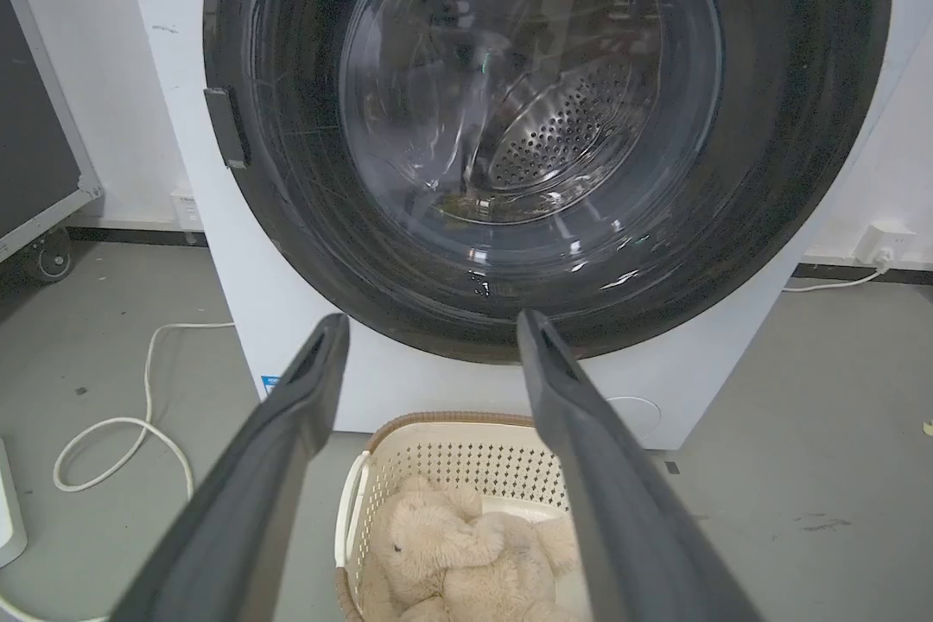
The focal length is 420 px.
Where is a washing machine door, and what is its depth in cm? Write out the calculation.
Location: (776, 215)
Edge pixels: (238, 182), (831, 182)
Size in the image = 831 - 238 = 593 px
Real size ≈ 47.1 cm
Depth = focal length * real size / size in the image = 420 * 47.1 / 593 = 33.4 cm
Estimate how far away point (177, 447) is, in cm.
62.0
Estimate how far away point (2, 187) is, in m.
0.769
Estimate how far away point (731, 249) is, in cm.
35.4
